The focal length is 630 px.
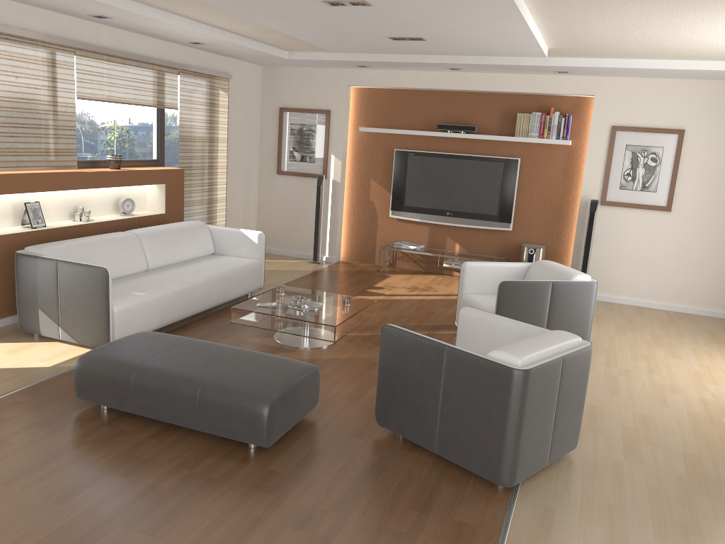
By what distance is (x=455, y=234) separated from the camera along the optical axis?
8085mm

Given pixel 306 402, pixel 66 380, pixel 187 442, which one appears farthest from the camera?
pixel 66 380

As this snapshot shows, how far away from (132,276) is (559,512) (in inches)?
155

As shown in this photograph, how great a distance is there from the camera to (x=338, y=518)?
281cm

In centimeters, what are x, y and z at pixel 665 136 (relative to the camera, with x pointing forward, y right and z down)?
(682, 329, -147)

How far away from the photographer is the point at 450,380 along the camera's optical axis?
3.21 meters

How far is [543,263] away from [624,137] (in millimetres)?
2401

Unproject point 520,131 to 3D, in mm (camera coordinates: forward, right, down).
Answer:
(7412, 1860, -1659)

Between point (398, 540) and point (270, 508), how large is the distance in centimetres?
60

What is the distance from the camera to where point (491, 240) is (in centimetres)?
794

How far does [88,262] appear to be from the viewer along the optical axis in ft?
16.4

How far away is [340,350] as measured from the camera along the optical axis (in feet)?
16.4

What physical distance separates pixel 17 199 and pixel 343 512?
4.10m

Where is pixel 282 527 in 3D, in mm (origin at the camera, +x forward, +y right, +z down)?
(2711, -344, 1102)

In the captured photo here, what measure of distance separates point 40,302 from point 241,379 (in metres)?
2.17

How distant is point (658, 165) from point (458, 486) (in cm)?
518

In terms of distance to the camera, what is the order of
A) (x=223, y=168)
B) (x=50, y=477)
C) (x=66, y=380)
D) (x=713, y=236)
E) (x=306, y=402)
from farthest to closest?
(x=223, y=168), (x=713, y=236), (x=66, y=380), (x=306, y=402), (x=50, y=477)

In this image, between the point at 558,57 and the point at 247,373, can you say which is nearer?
the point at 247,373

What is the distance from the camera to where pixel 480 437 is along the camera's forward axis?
3111 millimetres

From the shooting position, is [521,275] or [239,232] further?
[239,232]

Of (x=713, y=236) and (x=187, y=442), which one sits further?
(x=713, y=236)

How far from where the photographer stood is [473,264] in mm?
5555

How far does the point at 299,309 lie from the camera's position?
16.3 feet
